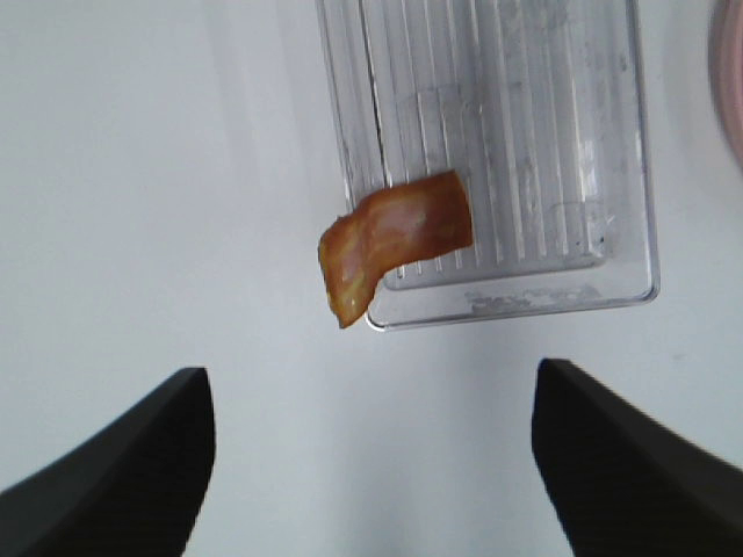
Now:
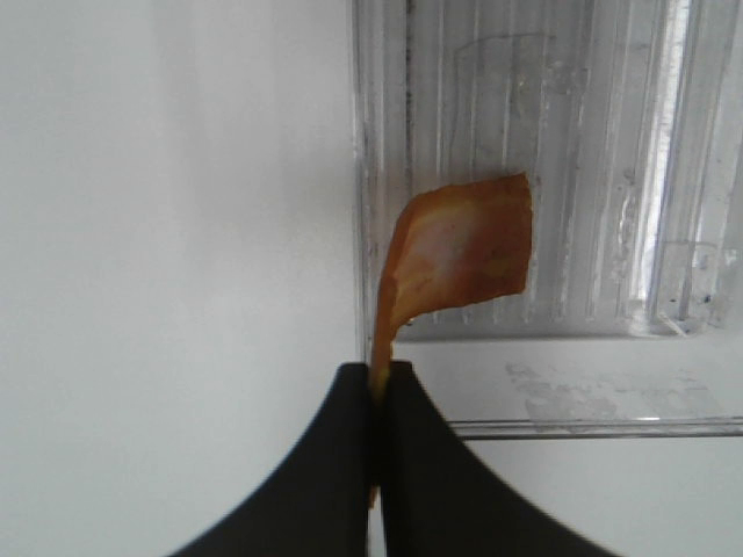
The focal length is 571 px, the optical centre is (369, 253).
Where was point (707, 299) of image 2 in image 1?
[602, 240]
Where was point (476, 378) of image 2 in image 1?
[453, 314]
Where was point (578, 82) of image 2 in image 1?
[482, 110]
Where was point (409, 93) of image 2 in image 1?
[378, 129]
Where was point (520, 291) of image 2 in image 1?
[469, 245]
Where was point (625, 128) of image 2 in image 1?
[517, 133]
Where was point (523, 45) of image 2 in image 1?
[444, 92]
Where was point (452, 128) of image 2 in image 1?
[409, 147]
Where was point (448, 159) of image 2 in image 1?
[410, 167]
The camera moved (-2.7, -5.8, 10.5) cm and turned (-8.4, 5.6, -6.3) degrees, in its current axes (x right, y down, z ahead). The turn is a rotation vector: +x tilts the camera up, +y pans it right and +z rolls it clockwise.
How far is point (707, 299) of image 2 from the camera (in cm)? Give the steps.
Match in image 1: (602, 240)
Lens distortion: small
Without the rotation = (602, 240) rotated by (8.4, -5.6, 6.3) degrees = (546, 180)
Shift in x = 546 - 707 = -161 px
Pixels from centre = 546 - 369 = 177 px
Depth = (focal length * move right - pixels from centre * move ahead) / shift = (571 * (-2.7) - 177 * 10.5) / (-161) = (-1541.7 - 1858.5) / (-161) = -3400.2 / (-161) = 21.1 cm
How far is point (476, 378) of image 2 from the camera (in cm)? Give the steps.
Match in image 1: (453, 314)
Lens distortion: small
Without the rotation = (453, 314) rotated by (8.4, -5.6, 6.3) degrees = (394, 236)
Shift in y = 236 - 378 = -142 px
Pixels from centre = 236 - 253 = -17 px
Depth = (focal length * move down - pixels from centre * move ahead) / shift = (571 * (-5.8) - (-17) * 10.5) / (-142) = (-3311.8 - (-178.5)) / (-142) = -3133.3 / (-142) = 22.1 cm
